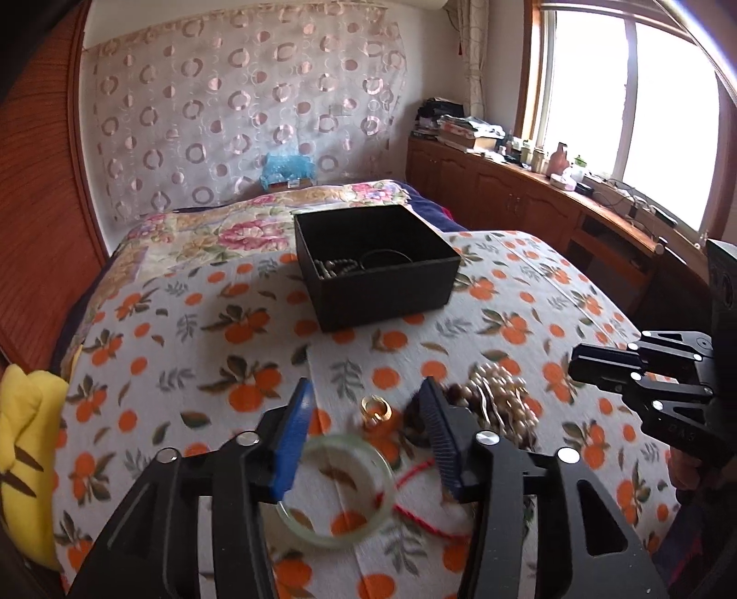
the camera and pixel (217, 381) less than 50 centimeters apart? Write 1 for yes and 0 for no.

1

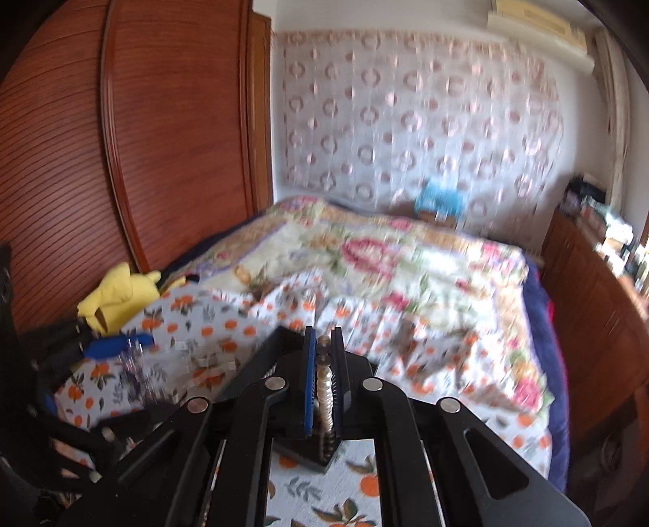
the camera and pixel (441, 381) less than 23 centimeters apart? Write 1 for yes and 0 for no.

0

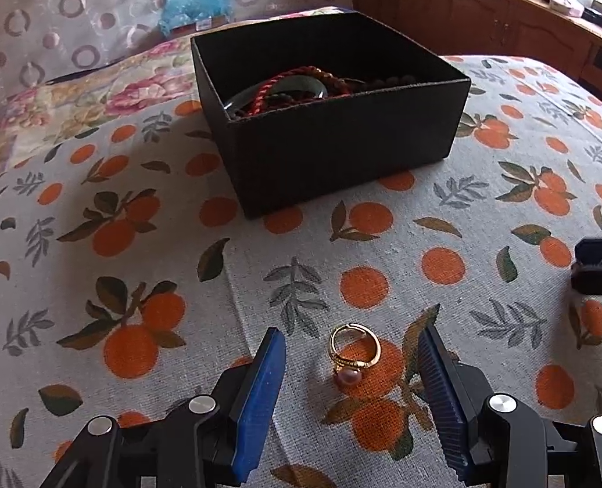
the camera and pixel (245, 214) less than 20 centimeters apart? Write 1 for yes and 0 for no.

1

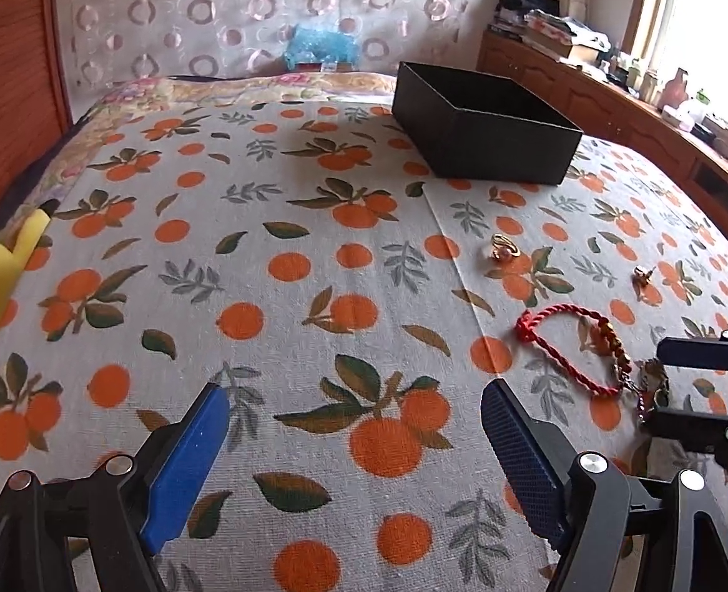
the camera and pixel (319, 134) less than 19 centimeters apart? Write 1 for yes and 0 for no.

0

